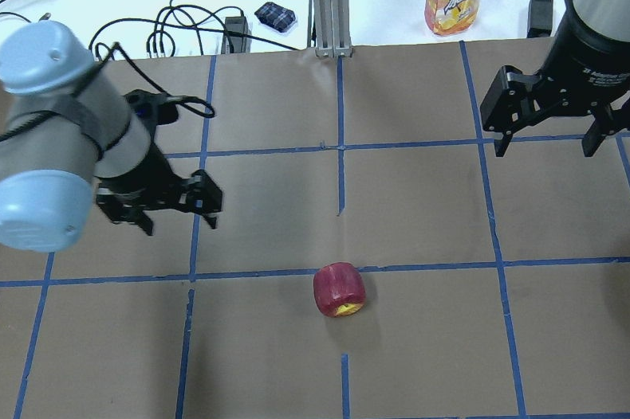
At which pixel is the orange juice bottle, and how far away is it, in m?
(446, 13), 1.142 m
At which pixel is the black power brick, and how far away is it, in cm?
(234, 24), 121.1 cm
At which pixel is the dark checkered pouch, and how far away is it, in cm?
(281, 19), 120.5 cm
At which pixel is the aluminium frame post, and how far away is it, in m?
(328, 13), 0.980 m
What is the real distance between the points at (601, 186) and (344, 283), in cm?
47.4
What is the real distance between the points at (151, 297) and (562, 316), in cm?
63.2
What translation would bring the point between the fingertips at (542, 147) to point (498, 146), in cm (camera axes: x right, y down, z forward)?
-5.0, 0.2, -1.2
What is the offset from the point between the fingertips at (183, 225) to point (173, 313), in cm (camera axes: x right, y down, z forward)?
-4.3, 12.8, 10.5
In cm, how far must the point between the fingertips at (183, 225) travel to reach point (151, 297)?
17.4
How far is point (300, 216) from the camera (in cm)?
93.2
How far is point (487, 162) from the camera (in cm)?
95.2
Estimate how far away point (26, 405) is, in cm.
82.5
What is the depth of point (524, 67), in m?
1.036
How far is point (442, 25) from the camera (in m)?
1.162
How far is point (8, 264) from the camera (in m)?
0.919
